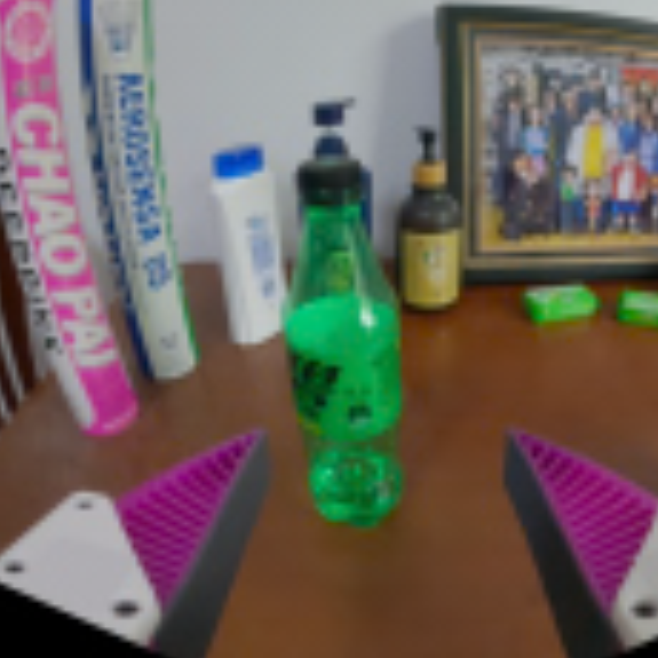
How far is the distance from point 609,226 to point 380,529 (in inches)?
19.16

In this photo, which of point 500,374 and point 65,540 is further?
point 500,374

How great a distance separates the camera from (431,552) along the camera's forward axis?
313 mm

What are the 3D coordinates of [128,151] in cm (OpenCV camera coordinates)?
(-17.4, -14.2, 38.2)

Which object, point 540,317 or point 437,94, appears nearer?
point 540,317

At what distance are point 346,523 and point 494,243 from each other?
41.3 cm

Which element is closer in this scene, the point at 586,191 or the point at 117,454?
the point at 117,454

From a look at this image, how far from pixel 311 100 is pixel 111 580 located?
63.5 cm

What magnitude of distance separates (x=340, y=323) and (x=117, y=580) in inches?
7.30

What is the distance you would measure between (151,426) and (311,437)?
218mm

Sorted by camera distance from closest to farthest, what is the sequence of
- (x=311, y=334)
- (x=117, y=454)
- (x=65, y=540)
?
(x=65, y=540), (x=311, y=334), (x=117, y=454)

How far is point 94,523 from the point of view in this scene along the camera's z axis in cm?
9.7

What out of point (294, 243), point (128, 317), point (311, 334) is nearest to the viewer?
point (311, 334)

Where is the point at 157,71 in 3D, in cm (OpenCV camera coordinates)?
(-25.3, -34.8, 60.7)

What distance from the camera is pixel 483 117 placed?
0.543m

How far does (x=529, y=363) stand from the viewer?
478 millimetres

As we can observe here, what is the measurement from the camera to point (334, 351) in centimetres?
25.5

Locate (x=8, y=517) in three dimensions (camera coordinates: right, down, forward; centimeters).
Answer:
(-27.9, 17.4, 33.7)

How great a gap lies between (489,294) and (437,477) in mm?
306

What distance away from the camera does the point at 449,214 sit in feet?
1.693

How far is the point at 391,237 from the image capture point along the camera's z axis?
69.7 cm

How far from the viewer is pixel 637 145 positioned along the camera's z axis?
0.525 m

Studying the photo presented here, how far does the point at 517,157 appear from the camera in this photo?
55.6 cm
